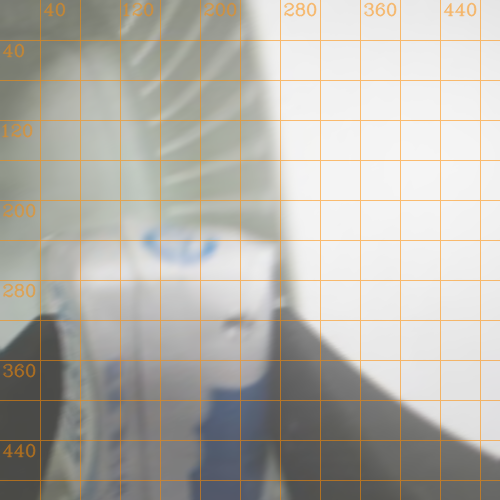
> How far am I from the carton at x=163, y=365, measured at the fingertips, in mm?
22 mm away.
